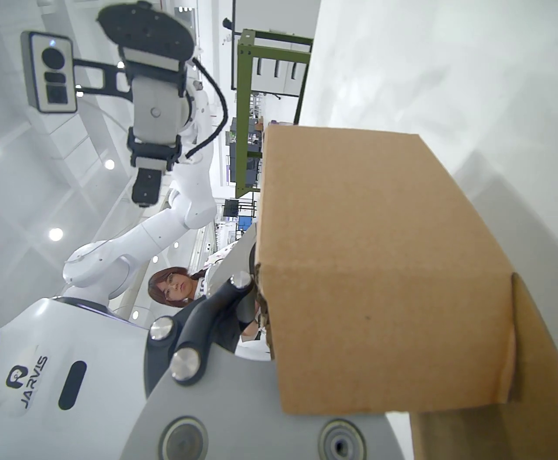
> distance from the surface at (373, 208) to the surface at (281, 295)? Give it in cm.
4.4
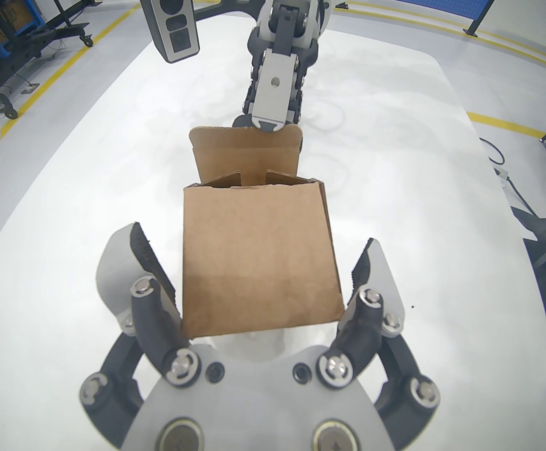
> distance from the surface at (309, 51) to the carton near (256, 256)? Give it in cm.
14.0
